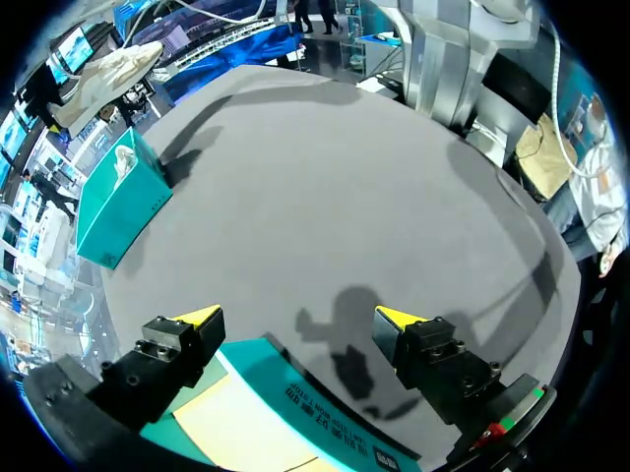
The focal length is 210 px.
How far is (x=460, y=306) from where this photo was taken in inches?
9.99

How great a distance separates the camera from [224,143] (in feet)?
1.57

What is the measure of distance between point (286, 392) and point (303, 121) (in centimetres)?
53.6

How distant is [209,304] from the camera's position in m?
0.32

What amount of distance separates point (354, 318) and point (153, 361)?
27.4cm

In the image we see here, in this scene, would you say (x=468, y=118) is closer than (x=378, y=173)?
No

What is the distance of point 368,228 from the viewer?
13.00 inches

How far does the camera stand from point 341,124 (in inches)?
17.29

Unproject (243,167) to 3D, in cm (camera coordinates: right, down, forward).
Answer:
(-14.4, -15.0, 42.9)

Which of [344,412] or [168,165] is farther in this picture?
[168,165]

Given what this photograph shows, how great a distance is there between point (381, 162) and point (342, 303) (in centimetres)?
27.6

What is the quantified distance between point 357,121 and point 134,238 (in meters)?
0.64

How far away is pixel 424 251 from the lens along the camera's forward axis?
11.79 inches

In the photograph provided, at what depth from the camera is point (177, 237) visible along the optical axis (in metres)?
0.39

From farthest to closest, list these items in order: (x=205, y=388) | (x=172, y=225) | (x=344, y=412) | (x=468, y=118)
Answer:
(x=468, y=118)
(x=172, y=225)
(x=205, y=388)
(x=344, y=412)

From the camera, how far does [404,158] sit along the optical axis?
1.230 ft

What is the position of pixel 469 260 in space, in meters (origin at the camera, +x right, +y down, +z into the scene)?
(0.275, 0.042, 0.278)

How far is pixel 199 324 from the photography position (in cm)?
7.8

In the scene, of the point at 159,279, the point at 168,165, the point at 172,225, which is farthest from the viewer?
the point at 168,165

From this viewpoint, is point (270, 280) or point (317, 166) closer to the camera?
point (270, 280)

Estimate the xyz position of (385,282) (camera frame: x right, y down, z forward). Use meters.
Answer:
(0.115, 0.071, 0.293)

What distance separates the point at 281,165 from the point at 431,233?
317 millimetres

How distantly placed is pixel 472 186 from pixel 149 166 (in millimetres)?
724
